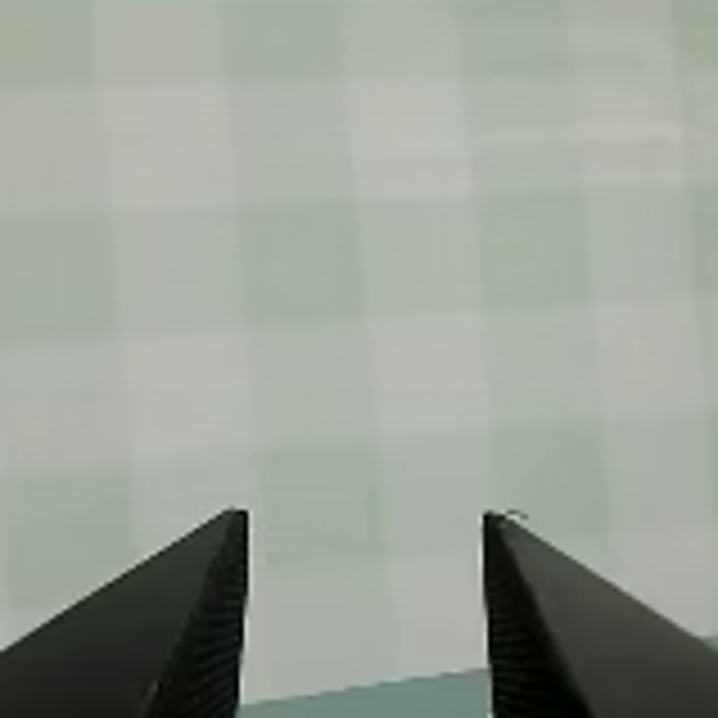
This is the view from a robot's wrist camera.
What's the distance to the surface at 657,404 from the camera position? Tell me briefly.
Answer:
I'd estimate 372 millimeters.
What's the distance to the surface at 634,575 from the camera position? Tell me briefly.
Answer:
I'd estimate 367 millimeters.
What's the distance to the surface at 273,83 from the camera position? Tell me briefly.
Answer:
I'd estimate 352 millimeters.
